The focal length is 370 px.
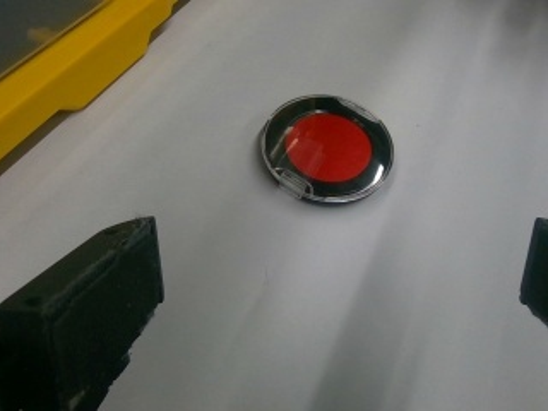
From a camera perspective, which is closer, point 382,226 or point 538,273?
point 538,273

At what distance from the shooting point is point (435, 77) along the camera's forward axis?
8.51 inches

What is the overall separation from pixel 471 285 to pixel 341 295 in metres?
0.06

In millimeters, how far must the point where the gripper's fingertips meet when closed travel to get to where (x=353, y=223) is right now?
56

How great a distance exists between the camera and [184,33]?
22.9 cm

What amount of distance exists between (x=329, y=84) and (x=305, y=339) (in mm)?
141

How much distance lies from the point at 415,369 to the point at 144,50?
0.21 m

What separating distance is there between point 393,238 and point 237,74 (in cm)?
12.6

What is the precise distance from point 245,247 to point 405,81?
0.456 feet

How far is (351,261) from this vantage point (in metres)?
0.16

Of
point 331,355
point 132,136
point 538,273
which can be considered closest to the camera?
point 538,273

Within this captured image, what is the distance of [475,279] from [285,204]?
0.293 feet

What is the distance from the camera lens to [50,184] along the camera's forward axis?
17.0 cm

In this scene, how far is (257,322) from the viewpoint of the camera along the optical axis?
0.14 m

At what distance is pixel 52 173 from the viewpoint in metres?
0.17

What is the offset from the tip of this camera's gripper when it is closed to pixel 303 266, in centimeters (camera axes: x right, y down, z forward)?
(-0.7, 1.8, 4.3)

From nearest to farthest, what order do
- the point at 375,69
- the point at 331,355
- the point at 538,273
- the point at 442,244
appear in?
the point at 538,273 → the point at 331,355 → the point at 442,244 → the point at 375,69

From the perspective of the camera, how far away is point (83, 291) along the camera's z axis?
0.06m

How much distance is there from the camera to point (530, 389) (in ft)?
0.43

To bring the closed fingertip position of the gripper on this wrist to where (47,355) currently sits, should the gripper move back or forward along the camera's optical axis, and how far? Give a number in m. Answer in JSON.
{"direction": "back", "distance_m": 0.055}

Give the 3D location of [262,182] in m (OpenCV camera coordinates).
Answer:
(-0.005, -0.011, 0.175)

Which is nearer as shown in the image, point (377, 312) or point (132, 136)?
point (377, 312)

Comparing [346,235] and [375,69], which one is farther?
[375,69]

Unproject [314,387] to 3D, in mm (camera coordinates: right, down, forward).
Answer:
(15, 65, 132)

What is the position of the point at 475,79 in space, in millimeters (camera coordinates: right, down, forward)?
(124, -77, 217)

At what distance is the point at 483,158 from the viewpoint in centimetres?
18.6

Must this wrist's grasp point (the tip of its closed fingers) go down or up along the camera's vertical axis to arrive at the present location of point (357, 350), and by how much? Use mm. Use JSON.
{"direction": "down", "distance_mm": 47}
